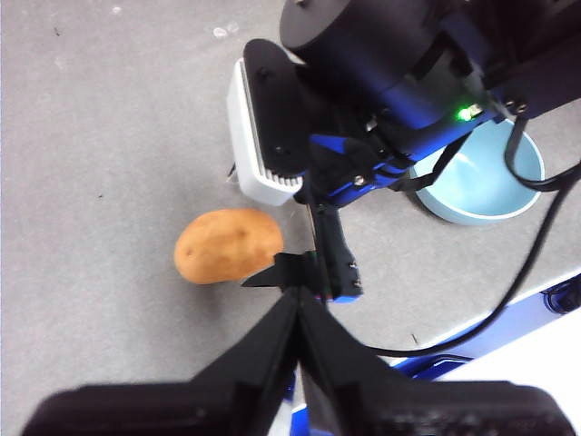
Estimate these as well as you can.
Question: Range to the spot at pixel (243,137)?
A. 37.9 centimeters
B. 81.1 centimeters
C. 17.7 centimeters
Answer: C

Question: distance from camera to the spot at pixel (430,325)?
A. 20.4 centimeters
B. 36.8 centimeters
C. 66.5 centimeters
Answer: B

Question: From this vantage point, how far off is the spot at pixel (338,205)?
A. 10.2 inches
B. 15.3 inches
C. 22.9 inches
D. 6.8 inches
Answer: A

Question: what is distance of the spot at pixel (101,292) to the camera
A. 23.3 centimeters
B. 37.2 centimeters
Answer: B

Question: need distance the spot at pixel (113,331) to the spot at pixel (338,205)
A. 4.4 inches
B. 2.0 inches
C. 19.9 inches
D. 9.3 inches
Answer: D

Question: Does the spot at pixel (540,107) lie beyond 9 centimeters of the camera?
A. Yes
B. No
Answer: A

